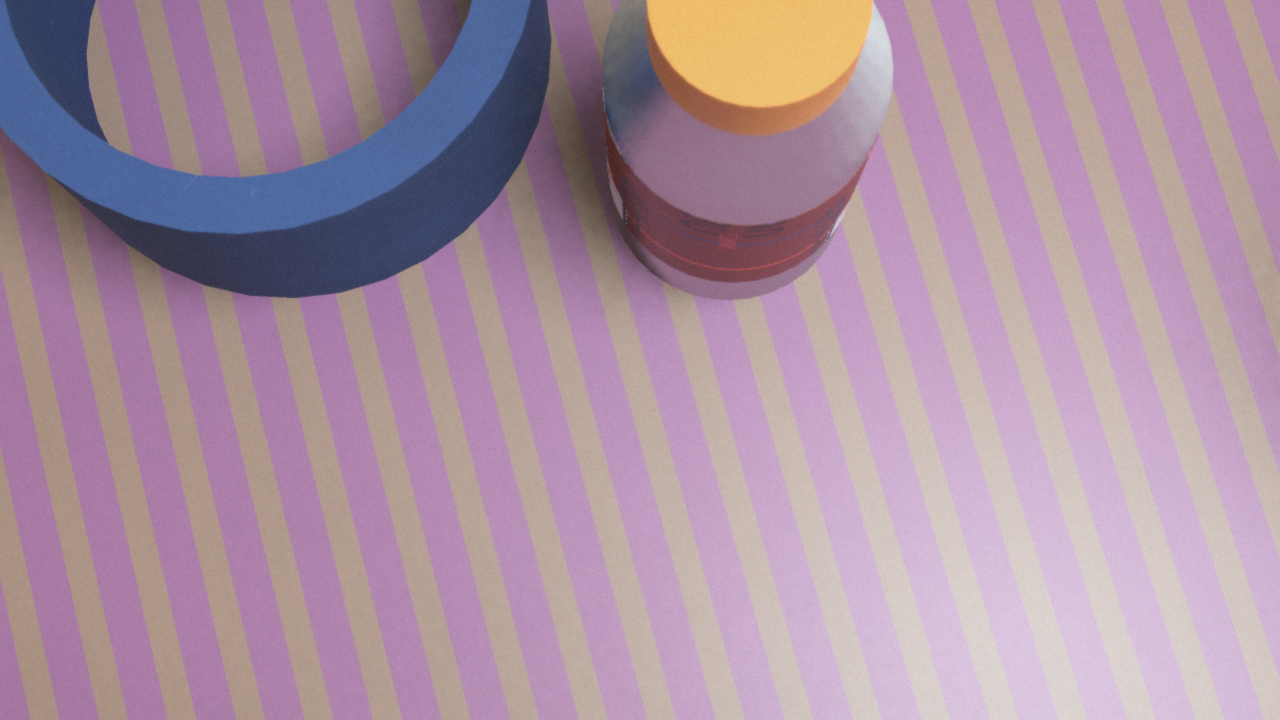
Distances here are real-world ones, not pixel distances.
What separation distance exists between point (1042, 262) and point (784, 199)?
3.28 inches

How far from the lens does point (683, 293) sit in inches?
13.37

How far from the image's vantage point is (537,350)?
338 mm

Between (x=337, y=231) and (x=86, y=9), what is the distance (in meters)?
0.081

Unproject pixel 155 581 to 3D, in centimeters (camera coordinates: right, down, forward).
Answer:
(-8.4, 3.9, 33.1)

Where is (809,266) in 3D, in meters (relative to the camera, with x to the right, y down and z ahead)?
(0.030, -0.017, 0.338)

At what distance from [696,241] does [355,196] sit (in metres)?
0.054

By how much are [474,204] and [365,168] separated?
42mm

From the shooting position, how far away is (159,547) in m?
0.332

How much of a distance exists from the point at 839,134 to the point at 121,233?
12.8cm

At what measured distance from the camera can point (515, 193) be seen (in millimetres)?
343

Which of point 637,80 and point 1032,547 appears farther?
point 1032,547

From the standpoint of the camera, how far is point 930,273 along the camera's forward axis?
0.340m

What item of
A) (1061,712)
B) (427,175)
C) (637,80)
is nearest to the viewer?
(637,80)

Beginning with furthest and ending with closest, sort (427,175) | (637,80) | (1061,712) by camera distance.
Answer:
(1061,712) → (427,175) → (637,80)

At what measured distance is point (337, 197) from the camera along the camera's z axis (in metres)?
0.293

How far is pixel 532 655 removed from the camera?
1.078 feet

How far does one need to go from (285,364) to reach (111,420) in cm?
3.2

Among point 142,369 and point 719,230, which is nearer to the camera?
point 719,230

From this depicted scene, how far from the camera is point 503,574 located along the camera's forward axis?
0.331 metres

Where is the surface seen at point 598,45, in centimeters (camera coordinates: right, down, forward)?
(-0.8, -5.8, 34.8)

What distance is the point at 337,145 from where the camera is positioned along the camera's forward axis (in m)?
0.344

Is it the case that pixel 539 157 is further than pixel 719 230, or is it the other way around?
pixel 539 157
